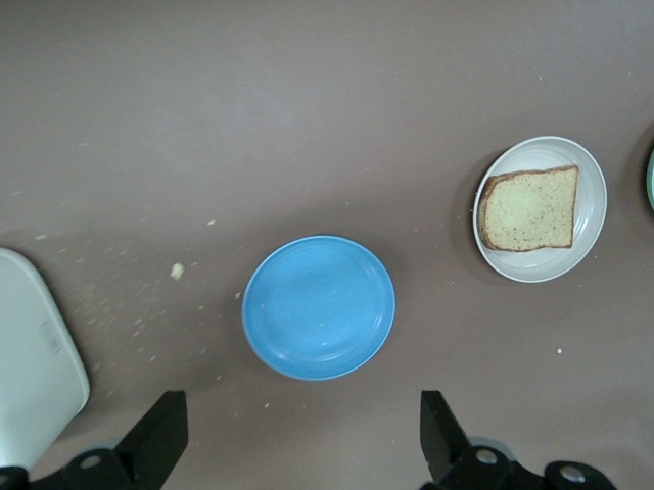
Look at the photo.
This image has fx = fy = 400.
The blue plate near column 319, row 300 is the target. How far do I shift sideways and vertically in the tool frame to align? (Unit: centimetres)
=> left: 0.5 / down: 3.8
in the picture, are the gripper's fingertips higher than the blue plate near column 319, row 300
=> no
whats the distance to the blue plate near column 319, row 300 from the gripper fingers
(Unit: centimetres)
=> 36.6
